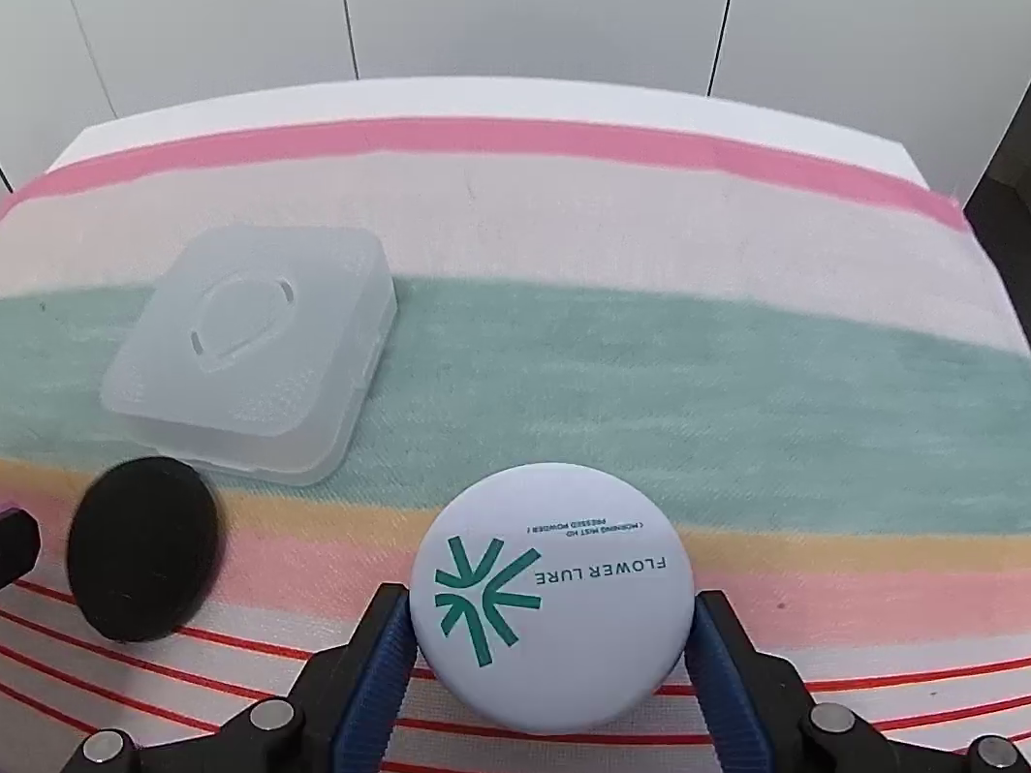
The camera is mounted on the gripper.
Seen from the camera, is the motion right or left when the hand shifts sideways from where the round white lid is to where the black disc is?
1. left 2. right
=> 1
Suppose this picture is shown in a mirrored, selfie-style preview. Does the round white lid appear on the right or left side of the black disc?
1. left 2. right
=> 1
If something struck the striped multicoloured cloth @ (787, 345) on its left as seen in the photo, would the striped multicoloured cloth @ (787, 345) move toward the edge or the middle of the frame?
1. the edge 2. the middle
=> 1
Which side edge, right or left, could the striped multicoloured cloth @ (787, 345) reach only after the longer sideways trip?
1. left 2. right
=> 1
